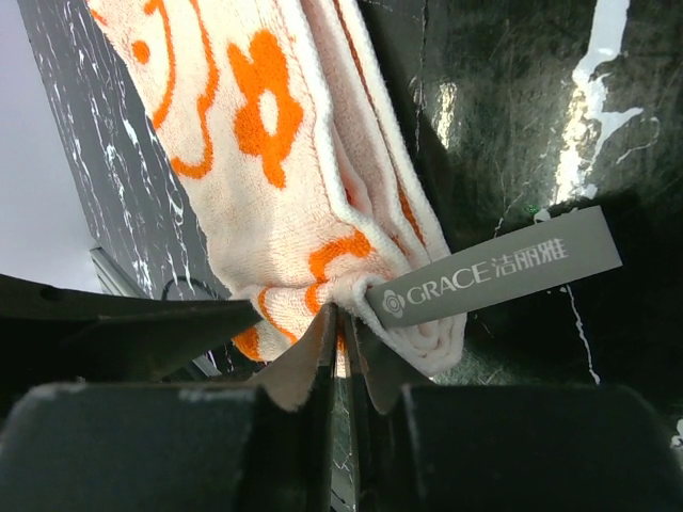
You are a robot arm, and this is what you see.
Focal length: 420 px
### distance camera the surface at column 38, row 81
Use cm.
The depth is 53.3 centimetres.

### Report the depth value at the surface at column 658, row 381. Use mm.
Somewhere near 87 millimetres.

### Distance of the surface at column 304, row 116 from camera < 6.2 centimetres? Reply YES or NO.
NO

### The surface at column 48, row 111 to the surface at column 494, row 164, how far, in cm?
My estimate is 64.7 centimetres.

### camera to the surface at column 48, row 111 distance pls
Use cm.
Depth: 55.0 centimetres.

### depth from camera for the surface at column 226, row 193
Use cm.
Looks like 17.8 centimetres.

